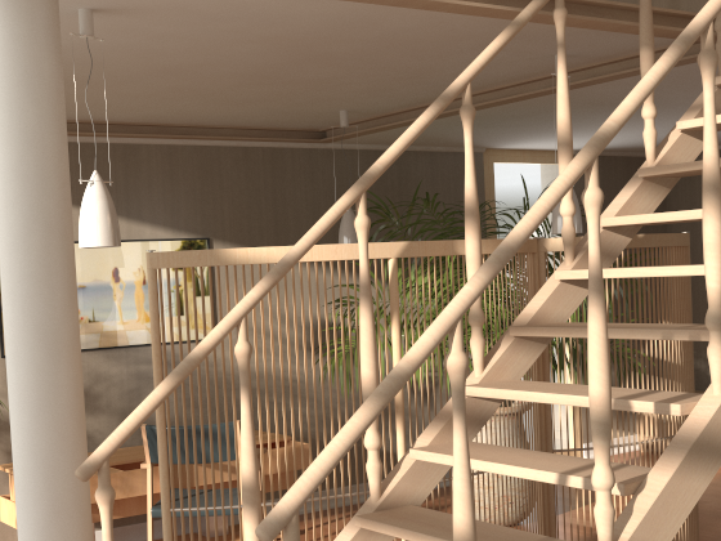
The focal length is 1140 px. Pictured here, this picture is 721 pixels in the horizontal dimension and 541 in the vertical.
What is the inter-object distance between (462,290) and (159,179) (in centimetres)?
478

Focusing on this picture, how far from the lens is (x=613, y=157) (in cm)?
912

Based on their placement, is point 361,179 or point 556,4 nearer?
point 361,179

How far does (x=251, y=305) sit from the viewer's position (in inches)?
123

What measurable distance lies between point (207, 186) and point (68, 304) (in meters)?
4.02

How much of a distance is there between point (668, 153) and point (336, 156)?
148 inches

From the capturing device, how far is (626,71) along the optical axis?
5.26 meters

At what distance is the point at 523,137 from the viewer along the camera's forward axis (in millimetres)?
7727

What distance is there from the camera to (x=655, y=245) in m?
4.29

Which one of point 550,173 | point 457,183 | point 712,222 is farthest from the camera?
point 550,173

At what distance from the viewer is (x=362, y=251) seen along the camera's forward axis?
132 inches

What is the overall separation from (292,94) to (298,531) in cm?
407

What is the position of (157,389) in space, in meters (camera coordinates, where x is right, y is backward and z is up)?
(-0.53, -2.98, -0.31)

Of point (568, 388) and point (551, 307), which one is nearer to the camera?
point (568, 388)

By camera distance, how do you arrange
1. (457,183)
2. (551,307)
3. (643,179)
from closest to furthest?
1. (551,307)
2. (643,179)
3. (457,183)

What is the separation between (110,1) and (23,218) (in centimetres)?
107

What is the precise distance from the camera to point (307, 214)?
7.49 m

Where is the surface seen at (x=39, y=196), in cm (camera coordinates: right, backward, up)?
(-85, -307, 20)

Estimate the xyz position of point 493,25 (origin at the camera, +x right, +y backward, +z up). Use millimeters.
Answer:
(516, -4466, 945)

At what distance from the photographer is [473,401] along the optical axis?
356 cm

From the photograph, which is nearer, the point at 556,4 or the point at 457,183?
the point at 556,4

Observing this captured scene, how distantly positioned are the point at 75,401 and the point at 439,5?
67.7 inches

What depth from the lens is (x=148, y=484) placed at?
5629mm
